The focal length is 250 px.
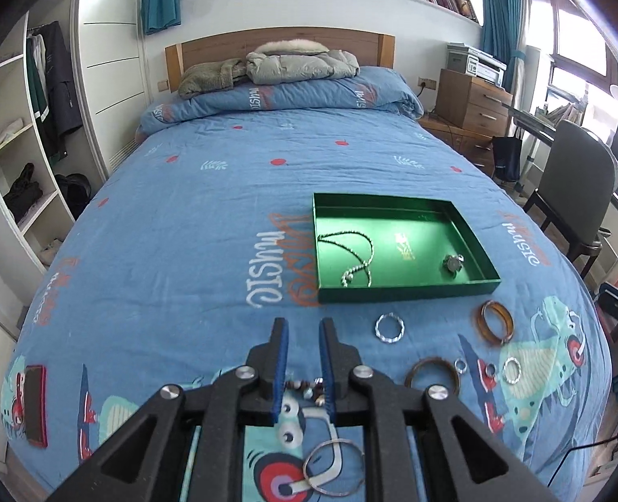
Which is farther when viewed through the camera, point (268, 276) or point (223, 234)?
point (223, 234)

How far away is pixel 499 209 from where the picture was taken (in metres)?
0.517

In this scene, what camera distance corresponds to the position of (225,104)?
1036 mm

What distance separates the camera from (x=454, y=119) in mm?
1430

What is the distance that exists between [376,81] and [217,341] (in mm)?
1434

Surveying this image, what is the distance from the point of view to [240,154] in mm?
670

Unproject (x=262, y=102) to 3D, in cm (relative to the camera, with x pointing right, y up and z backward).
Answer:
(-22.3, 73.6, -105.3)

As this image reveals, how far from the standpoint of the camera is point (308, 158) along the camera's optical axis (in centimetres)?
64.9

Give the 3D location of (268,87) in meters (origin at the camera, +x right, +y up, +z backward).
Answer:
(-0.197, 0.823, -1.035)

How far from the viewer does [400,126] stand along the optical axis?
1001mm

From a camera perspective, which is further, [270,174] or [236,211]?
[270,174]

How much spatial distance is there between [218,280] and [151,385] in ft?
0.594

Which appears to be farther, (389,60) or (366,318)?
(389,60)

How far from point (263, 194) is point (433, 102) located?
1915 millimetres

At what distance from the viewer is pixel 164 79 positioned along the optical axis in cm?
125.4

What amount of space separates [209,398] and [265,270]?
298 millimetres

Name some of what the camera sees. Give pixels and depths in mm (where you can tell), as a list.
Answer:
- bead necklace [358, 256]
- beaded bracelet [307, 387]
- thin large hoop [333, 466]
- small metal charm [452, 264]: 357 mm
- chair [578, 197]
- amber bangle [496, 322]

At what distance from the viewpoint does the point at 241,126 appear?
35.48 inches
